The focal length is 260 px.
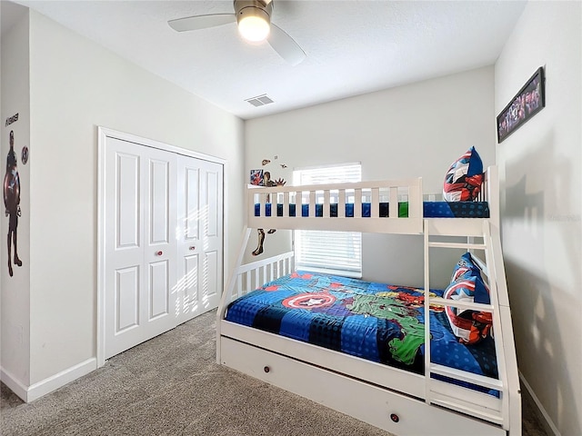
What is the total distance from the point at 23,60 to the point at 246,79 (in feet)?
5.72

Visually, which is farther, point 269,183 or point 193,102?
point 269,183

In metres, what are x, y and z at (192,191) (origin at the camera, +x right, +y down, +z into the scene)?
(-1.21, -0.33, 3.14)

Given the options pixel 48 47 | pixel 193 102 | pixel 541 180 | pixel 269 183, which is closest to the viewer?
pixel 541 180

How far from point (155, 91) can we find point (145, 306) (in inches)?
87.8

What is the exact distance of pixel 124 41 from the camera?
2.15 m

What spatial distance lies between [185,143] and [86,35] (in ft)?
3.89

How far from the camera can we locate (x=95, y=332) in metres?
2.19

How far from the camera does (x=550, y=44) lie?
1491mm

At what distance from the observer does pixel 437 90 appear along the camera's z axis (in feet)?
8.82

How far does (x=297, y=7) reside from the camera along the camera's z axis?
5.81 feet

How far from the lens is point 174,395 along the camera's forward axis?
1847 millimetres

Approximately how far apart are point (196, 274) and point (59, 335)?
1396 millimetres

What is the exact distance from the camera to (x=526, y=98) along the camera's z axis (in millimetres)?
1761

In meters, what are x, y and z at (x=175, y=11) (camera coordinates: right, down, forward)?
(-0.82, -1.47, 1.82)

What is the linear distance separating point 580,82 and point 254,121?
3.36 meters

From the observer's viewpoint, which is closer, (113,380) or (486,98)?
(113,380)

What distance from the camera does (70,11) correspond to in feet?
6.04

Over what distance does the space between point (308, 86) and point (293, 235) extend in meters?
1.85

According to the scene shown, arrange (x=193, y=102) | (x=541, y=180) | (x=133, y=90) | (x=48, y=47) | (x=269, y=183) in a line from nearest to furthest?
(x=541, y=180) < (x=48, y=47) < (x=133, y=90) < (x=193, y=102) < (x=269, y=183)

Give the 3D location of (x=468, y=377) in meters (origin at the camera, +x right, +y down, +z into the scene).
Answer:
(0.90, 0.80, 1.29)

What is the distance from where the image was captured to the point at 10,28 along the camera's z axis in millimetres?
1964
